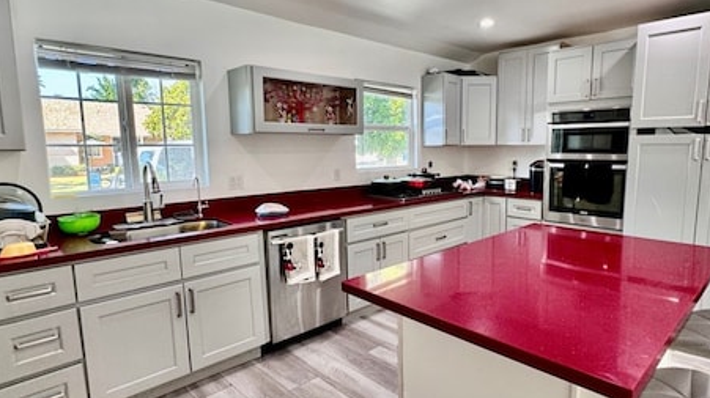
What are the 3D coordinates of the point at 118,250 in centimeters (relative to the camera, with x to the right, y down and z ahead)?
(-112, 25, 210)

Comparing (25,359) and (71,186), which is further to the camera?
(71,186)

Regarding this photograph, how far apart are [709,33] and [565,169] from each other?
1299 millimetres

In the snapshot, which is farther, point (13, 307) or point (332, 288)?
point (332, 288)

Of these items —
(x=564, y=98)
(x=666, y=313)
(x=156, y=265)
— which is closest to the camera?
(x=666, y=313)

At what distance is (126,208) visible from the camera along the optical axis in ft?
8.75

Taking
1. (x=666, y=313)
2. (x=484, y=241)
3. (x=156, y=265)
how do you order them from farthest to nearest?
(x=156, y=265) > (x=484, y=241) > (x=666, y=313)

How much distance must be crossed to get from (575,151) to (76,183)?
3.53 metres

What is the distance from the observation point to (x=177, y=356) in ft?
7.63

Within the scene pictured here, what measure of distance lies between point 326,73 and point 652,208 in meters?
2.78

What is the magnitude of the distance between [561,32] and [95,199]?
12.6 ft

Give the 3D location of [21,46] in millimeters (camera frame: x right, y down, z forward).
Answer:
(-1725, -801, 2324)

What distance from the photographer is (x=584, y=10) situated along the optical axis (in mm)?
2927

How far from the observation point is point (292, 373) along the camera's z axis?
8.16ft

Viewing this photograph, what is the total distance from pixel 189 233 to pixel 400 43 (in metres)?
2.64

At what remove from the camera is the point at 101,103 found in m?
2.64

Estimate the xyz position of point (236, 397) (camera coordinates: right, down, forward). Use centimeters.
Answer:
(-63, 108, 230)

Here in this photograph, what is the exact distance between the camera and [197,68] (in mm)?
2881

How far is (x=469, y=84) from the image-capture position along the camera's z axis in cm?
416

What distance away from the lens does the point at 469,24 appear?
3326 millimetres

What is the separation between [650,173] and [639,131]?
0.33 metres

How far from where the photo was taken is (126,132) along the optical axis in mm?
2735
